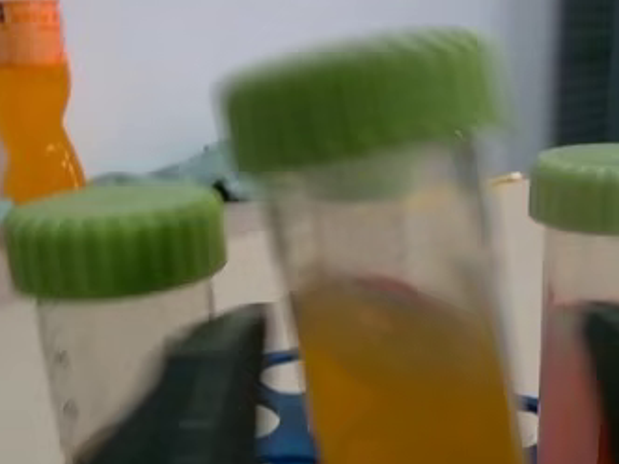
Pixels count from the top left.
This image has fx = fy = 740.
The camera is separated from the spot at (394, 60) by 8.1 centimeters.
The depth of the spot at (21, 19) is 53.5 centimeters.
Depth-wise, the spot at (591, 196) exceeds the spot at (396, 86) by 5.4 centimeters.
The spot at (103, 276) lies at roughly 11.8 centimeters from the camera.
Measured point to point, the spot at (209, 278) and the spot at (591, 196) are 7.2 centimeters apart.
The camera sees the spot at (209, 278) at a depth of 12.8 centimeters.
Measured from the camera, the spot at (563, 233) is 14.1 centimeters away.
